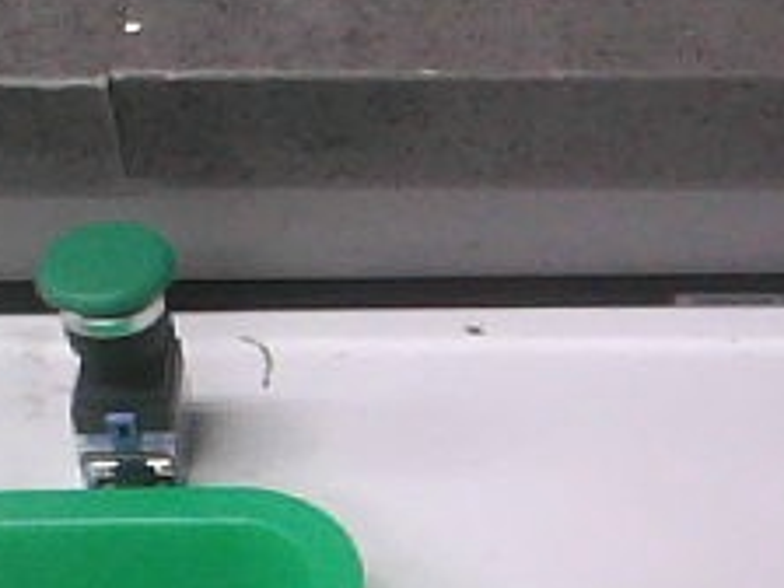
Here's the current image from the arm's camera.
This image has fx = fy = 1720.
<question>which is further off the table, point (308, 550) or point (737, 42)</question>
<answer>The one that's higher is point (737, 42).</answer>
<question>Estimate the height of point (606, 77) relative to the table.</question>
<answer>Measured up from the table, point (606, 77) is at 92 mm.</answer>
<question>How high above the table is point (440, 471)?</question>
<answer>Measured up from the table, point (440, 471) is at 0 mm.</answer>
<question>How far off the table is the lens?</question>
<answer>The camera is 365 mm above the table.</answer>
